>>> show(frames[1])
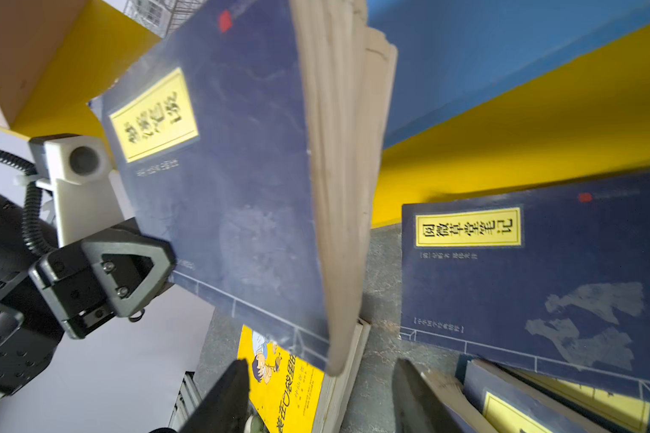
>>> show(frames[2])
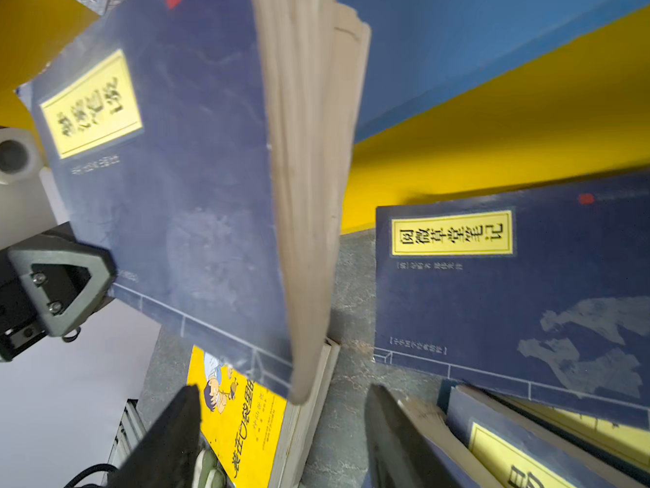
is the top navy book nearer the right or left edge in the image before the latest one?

left

